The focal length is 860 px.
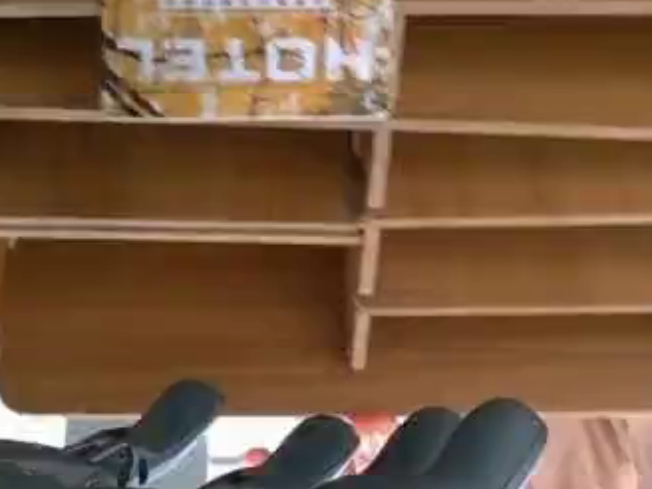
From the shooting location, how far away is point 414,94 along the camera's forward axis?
185 millimetres

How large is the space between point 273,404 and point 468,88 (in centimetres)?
9.7

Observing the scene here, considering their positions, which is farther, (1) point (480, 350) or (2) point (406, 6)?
(1) point (480, 350)

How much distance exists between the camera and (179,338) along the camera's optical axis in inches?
9.25

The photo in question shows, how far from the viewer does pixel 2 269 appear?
23.5cm

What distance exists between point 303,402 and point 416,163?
71mm

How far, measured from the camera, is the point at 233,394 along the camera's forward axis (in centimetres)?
22.8

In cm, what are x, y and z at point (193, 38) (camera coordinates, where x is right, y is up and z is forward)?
(-2.4, 3.8, 16.0)

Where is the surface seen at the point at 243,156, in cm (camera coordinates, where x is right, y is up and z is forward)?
(-2.0, 2.1, 20.6)

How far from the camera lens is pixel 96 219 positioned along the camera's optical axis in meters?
0.19

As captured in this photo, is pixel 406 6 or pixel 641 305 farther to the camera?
pixel 641 305

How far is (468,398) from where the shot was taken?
0.23 m

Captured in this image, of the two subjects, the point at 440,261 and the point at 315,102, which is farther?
the point at 440,261

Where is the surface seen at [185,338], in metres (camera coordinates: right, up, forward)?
(-0.039, -0.026, 0.235)

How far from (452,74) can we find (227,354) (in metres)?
0.10

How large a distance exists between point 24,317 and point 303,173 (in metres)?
0.09

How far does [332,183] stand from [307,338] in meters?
0.05

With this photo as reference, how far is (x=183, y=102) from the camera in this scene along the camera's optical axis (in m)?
0.16

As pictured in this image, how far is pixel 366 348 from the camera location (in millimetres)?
237

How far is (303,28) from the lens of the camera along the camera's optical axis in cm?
16.2

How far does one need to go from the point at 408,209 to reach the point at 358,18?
0.167 feet
